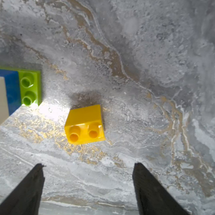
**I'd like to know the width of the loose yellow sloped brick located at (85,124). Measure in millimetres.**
roughly 33 millimetres

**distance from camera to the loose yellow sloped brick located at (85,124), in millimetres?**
roughly 111 millimetres

